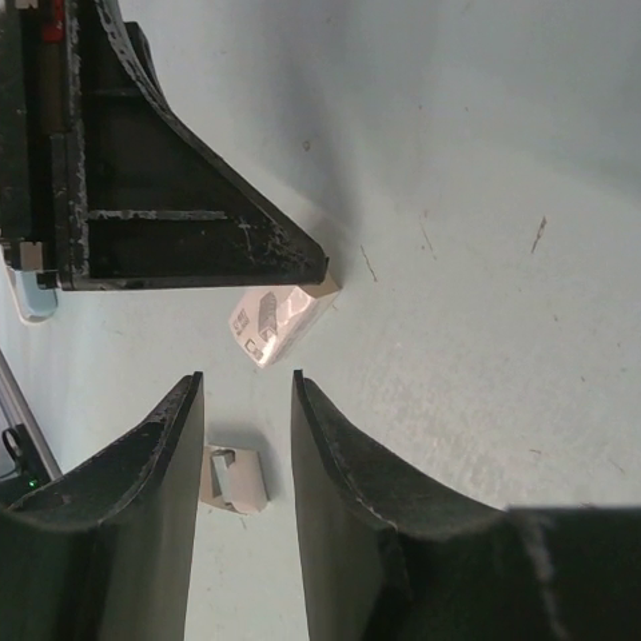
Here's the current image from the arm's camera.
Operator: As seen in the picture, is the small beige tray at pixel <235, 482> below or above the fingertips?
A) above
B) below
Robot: B) below
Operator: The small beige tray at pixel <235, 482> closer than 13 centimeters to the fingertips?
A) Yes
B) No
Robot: B) No
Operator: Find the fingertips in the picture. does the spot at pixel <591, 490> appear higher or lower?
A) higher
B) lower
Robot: B) lower
